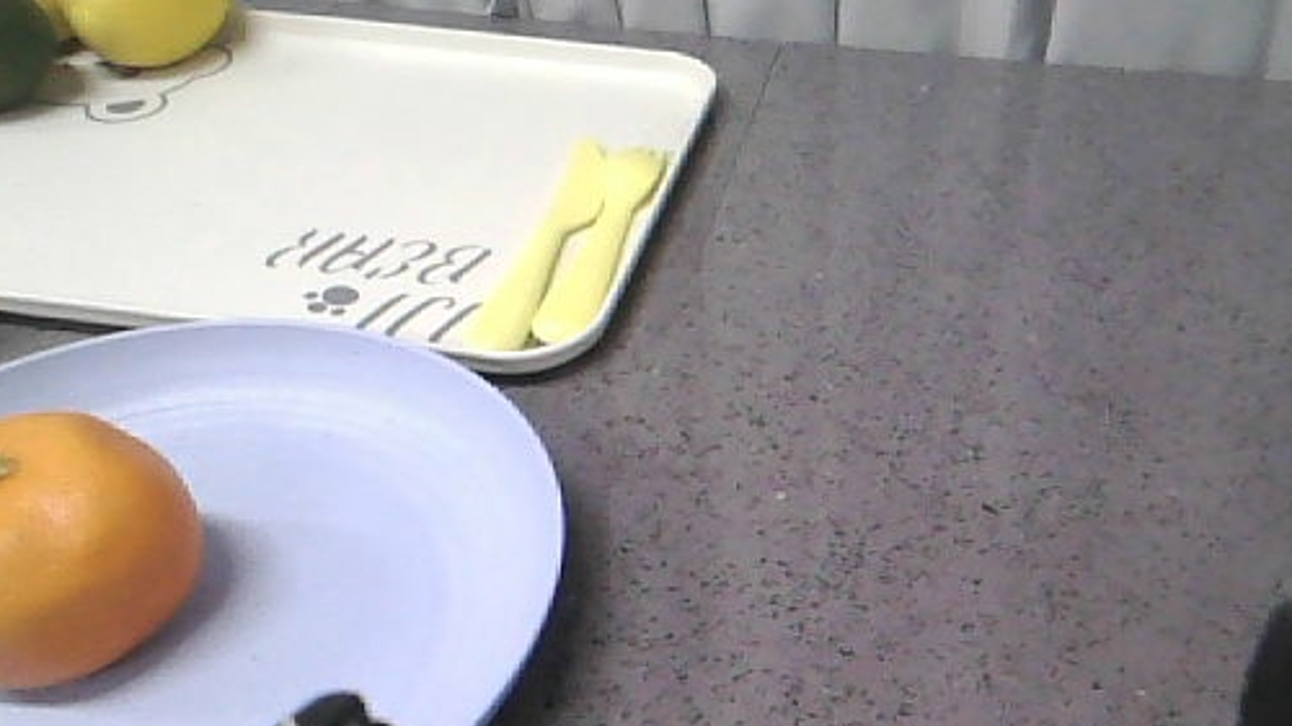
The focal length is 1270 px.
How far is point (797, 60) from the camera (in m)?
0.675
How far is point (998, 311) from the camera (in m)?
0.497
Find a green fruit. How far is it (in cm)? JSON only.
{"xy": [9, 29], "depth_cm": 56.9}
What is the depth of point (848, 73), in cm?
66.2
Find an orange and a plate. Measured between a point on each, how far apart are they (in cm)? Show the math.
Orange: at (83, 520), depth ≈ 32.2 cm
Plate: at (375, 492), depth ≈ 40.2 cm
Difference in the image plane ≈ 4.7 cm
Depth difference = 40.2 − 32.2 = 8.0 cm
Distance = √(difference in the image plane² + depth difference²) = √(4.7² + 8.0²) = 9.3 cm
